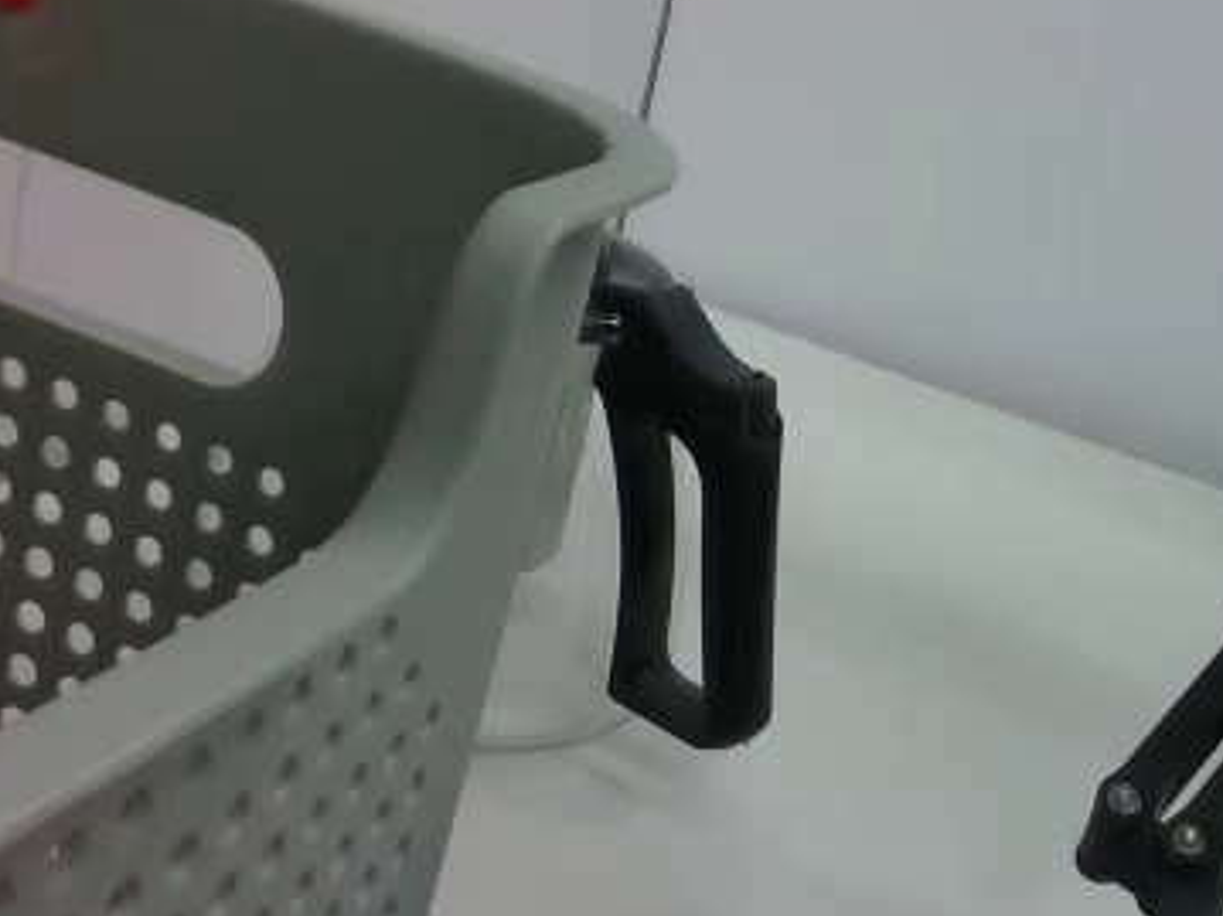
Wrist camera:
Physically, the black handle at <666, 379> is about 0.109 meters in length.
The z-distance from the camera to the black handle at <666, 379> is 0.472 meters.
